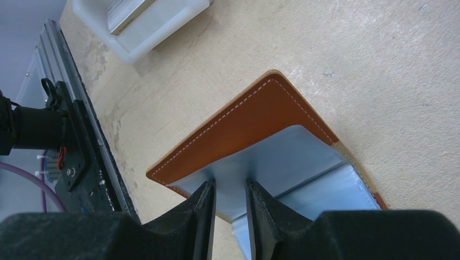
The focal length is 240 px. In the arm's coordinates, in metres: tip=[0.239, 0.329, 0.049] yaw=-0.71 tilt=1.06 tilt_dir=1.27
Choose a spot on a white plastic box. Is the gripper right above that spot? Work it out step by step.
White plastic box: at (168, 13)
Where the gripper would land: (231, 174)
Gap right in the image ≈ -0.084 m
Gap up in the image ≈ 0.148 m
Image right, in the arm's axes = (cos(yaw), sin(yaw)) = (cos(-0.71), sin(-0.71)) = (0.758, -0.652)
Image up, in the arm's axes = (-sin(yaw), cos(yaw)) = (0.652, 0.758)
Move = gap right · image right + gap up · image up = -0.084 · (0.758, -0.652) + 0.148 · (0.652, 0.758) = (0.033, 0.167) m
New position = tip + move = (0.239, 0.329) + (0.033, 0.167) = (0.272, 0.496) m
Length of the move = √(0.033² + 0.167²) = 0.170 m
Lined up (within 0.02 m)? 0.170 ≥ 0.02, so no
